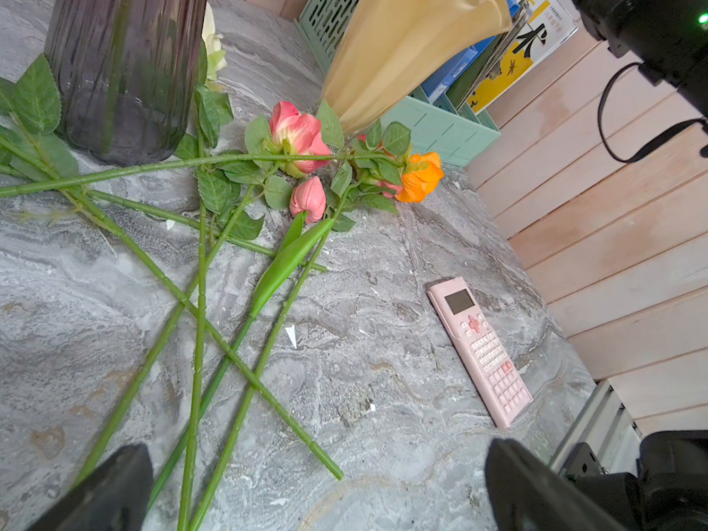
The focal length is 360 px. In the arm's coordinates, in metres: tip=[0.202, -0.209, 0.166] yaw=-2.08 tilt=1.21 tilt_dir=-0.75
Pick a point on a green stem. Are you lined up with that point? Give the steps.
Green stem: pixel (275, 331)
Going straight down, the gripper lands at: (167, 505)
Gap right in the picture: about 0.056 m
Gap up in the picture: about 0.113 m
Picture right, in the arm's axes = (cos(yaw), sin(yaw)) = (cos(-2.08), sin(-2.08)) = (-0.487, -0.873)
Picture up, in the arm's axes = (-sin(yaw), cos(yaw)) = (0.873, -0.487)
Move = gap right * picture right + gap up * picture up = 0.056 * (-0.487, -0.873) + 0.113 * (0.873, -0.487) = (0.071, -0.104) m
Target = tip + move = (0.202, -0.209) + (0.071, -0.104) = (0.273, -0.313) m
Distance to move = sqrt(0.071^2 + (-0.104)^2) = 0.126 m
Lined up (within 0.02 m)? 0.126 >= 0.02, so no
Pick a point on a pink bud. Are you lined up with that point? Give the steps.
Pink bud: pixel (307, 196)
Going straight down, the gripper lands at: (167, 505)
Gap right in the picture: about 0.064 m
Gap up in the picture: about 0.238 m
Picture right, in the arm's axes = (cos(yaw), sin(yaw)) = (cos(-2.08), sin(-2.08)) = (-0.487, -0.873)
Picture up, in the arm's axes = (-sin(yaw), cos(yaw)) = (0.873, -0.487)
Move = gap right * picture right + gap up * picture up = 0.064 * (-0.487, -0.873) + 0.238 * (0.873, -0.487) = (0.177, -0.172) m
Target = tip + move = (0.202, -0.209) + (0.177, -0.172) = (0.379, -0.381) m
Distance to move = sqrt(0.177^2 + (-0.172)^2) = 0.247 m
Lined up (within 0.02 m)? 0.247 >= 0.02, so no
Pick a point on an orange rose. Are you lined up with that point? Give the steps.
Orange rose: pixel (420, 179)
Going straight down, the gripper lands at: (167, 505)
Gap right in the picture: about 0.226 m
Gap up in the picture: about 0.342 m
Picture right, in the arm's axes = (cos(yaw), sin(yaw)) = (cos(-2.08), sin(-2.08)) = (-0.487, -0.873)
Picture up, in the arm's axes = (-sin(yaw), cos(yaw)) = (0.873, -0.487)
Move = gap right * picture right + gap up * picture up = 0.226 * (-0.487, -0.873) + 0.342 * (0.873, -0.487) = (0.189, -0.364) m
Target = tip + move = (0.202, -0.209) + (0.189, -0.364) = (0.391, -0.573) m
Distance to move = sqrt(0.189^2 + (-0.364)^2) = 0.410 m
Lined up (within 0.02 m)? 0.410 >= 0.02, so no
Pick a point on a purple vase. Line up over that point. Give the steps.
Purple vase: pixel (127, 17)
Going straight down, the gripper lands at: (167, 505)
Gap right in the picture: about -0.107 m
Gap up in the picture: about 0.212 m
Picture right, in the arm's axes = (cos(yaw), sin(yaw)) = (cos(-2.08), sin(-2.08)) = (-0.487, -0.873)
Picture up, in the arm's axes = (-sin(yaw), cos(yaw)) = (0.873, -0.487)
Move = gap right * picture right + gap up * picture up = -0.107 * (-0.487, -0.873) + 0.212 * (0.873, -0.487) = (0.237, -0.010) m
Target = tip + move = (0.202, -0.209) + (0.237, -0.010) = (0.439, -0.219) m
Distance to move = sqrt(0.237^2 + (-0.010)^2) = 0.237 m
Lined up before moving (within 0.02 m)? 0.237 >= 0.02, so no
